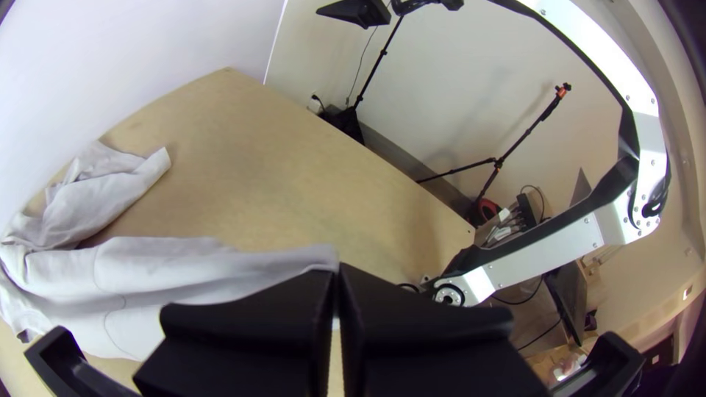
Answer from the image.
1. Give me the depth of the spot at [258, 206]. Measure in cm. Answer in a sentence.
The estimated depth of the spot at [258, 206] from the camera is 38.6 cm.
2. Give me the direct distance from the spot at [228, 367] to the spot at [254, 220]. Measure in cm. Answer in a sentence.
A string stretched from the spot at [228, 367] to the spot at [254, 220] would measure 35.2 cm.
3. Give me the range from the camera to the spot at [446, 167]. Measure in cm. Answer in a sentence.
From the lens, the spot at [446, 167] is about 187.8 cm away.
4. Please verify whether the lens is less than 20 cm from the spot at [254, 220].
no
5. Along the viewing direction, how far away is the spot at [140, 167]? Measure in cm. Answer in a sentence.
The camera sees the spot at [140, 167] at a depth of 32.4 cm.
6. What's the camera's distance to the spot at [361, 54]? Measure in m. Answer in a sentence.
The depth of the spot at [361, 54] is 1.552 m.
